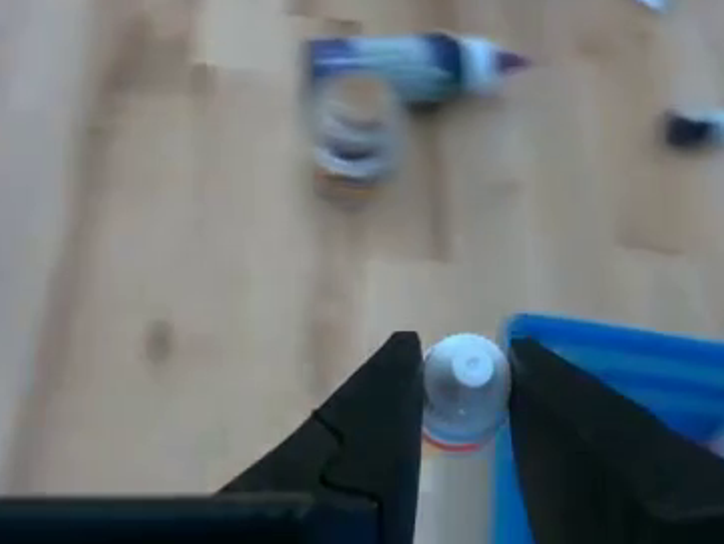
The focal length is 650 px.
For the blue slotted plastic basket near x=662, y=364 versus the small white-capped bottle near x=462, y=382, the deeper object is the blue slotted plastic basket.
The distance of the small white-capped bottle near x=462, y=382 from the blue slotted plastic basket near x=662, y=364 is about 17.2 cm.
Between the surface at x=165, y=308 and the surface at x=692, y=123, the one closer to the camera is the surface at x=165, y=308.
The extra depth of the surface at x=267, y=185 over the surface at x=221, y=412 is 5.0 cm.
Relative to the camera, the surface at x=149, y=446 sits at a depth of 25.8 cm.
